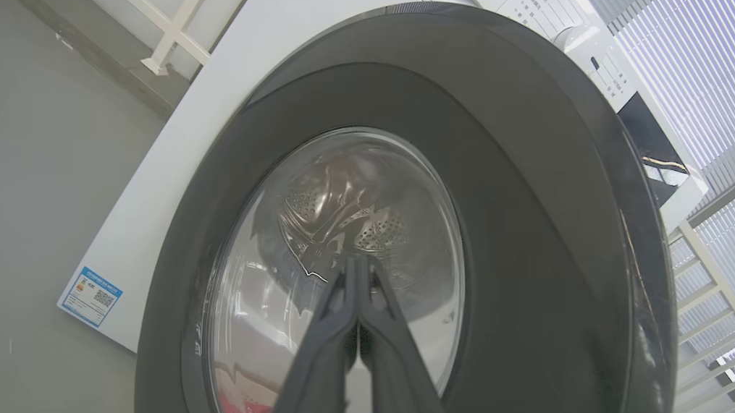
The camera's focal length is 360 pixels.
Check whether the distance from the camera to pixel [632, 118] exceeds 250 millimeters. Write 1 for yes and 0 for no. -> 1
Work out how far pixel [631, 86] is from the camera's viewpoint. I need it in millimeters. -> 459 millimeters
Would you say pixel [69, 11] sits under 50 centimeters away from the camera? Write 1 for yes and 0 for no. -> 0
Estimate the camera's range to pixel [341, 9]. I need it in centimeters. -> 40.2 centimeters
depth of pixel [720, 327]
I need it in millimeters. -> 1537 millimeters
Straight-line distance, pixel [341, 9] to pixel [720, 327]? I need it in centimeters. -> 208.6 centimeters
